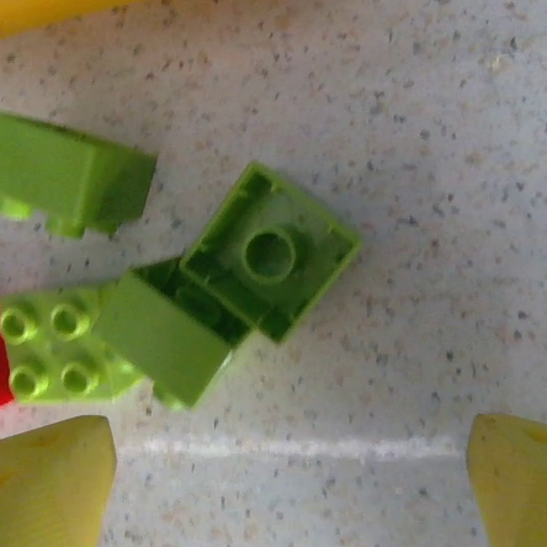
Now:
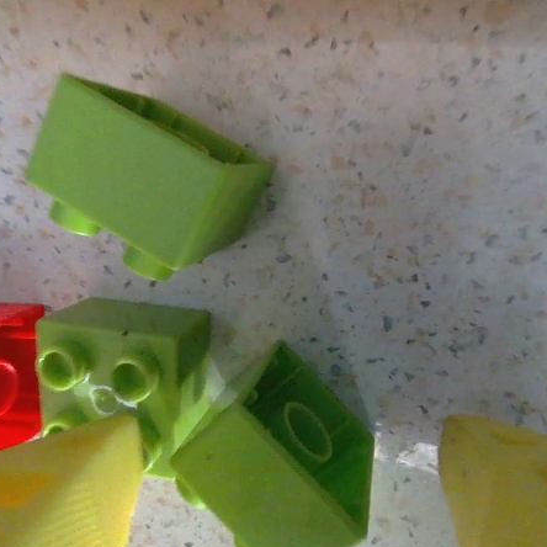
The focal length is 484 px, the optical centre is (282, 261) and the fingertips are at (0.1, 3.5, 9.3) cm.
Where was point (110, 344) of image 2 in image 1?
[50, 300]
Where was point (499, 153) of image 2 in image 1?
[307, 115]
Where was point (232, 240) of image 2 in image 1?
[136, 216]
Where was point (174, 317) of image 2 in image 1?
[100, 280]
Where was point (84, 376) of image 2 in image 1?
[35, 328]
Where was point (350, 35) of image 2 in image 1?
[191, 55]
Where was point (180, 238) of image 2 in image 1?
[74, 196]
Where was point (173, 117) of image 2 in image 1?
[69, 128]
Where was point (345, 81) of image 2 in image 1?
[193, 88]
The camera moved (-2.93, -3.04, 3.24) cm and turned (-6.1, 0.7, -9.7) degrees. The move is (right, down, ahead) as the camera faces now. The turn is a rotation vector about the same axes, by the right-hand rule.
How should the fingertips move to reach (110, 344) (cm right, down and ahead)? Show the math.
In image 1: (50, 300)
Lens distortion: small
With the camera's turn undone = (50, 300) rotated by (6.1, -0.7, 9.7) degrees = (43, 208)
Shift in y = 208 - 344 = -136 px
Pixels from centre = 208 - 261 = -53 px
Depth = (focal length * move down - pixels from centre * move ahead) / shift = (484 * (-3.04) - (-53) * 3.24) / (-136) = (-1471.36 - (-171.72)) / (-136) = -1299.64 / (-136) = 9.6 cm
Right of the camera = (x - centre x) * depth / focal length = (110 - 282) * 9.6 / 484 = -3.4 cm
Down from the camera = (y - centre y) * depth / focal length = (344 - 261) * 9.6 / 484 = 1.6 cm
From the fingertips = (right, down, depth) - fingertips = (-3.4, 1.6, 9.6) - (0.1, 3.5, 9.3) = (-3.5, -1.9, 0.3) cm
Between the fingers? maybe
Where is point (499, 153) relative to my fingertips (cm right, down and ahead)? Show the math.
In image 1: (307, 115)
Lens distortion: small
With the camera's turn undone = (307, 115) rotated by (6.1, -0.7, 9.7) degrees = (332, 63)
Shift in x = 332 - 499 = -167 px
Pixels from centre = 332 - 282 = 50 px
Depth = (focal length * move right - pixels from centre * move ahead) / shift = (484 * (-2.93) - 50 * 3.24) / (-167) = (-1418.12 - 162) / (-167) = -1580.12 / (-167) = 9.5 cm
Right of the camera = (x - centre x) * depth / focal length = (499 - 282) * 9.5 / 484 = 4.3 cm
Down from the camera = (y - centre y) * depth / focal length = (153 - 261) * 9.5 / 484 = -2.1 cm
From the fingertips = (right, down, depth) - fingertips = (4.3, -2.1, 9.5) - (0.1, 3.5, 9.3) = (4.2, -5.6, 0.2) cm
Between the fingers? no
